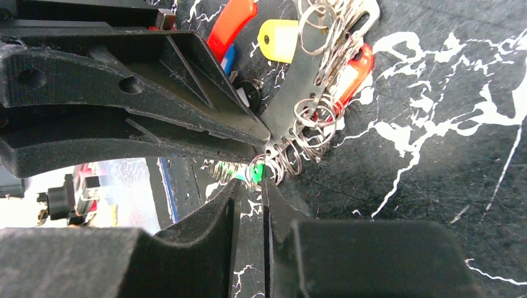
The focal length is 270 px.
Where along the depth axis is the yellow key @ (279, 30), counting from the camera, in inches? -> About 5.8in
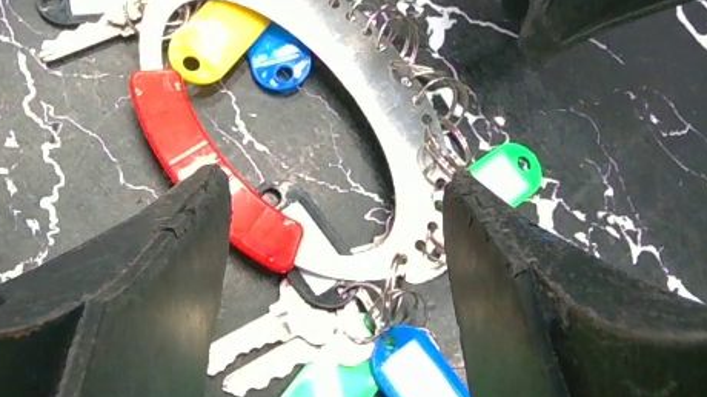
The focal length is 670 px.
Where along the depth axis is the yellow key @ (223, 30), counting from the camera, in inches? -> About 9.3in
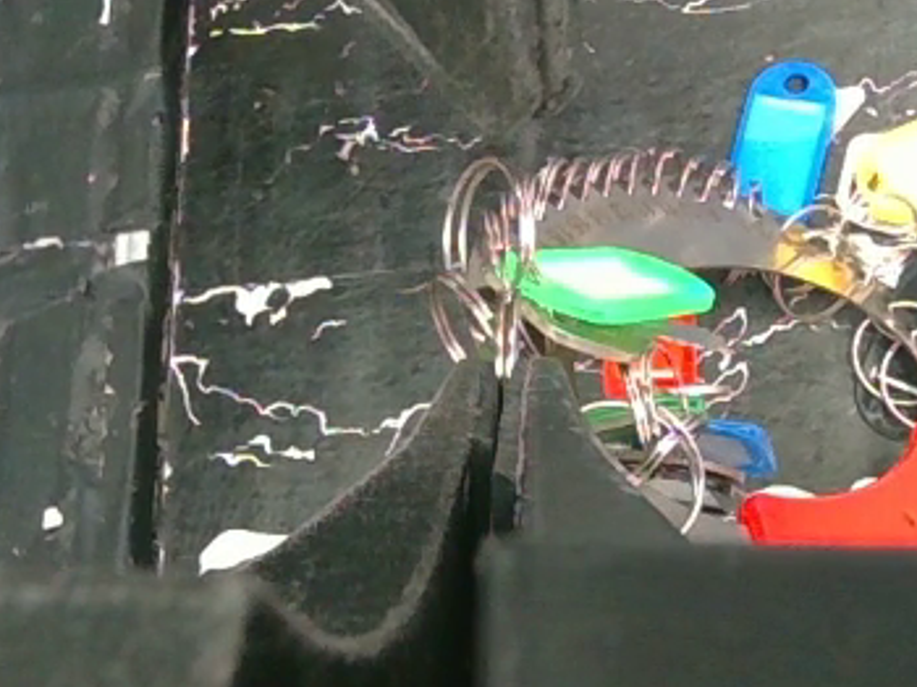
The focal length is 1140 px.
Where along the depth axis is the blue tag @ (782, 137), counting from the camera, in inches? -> About 10.7in
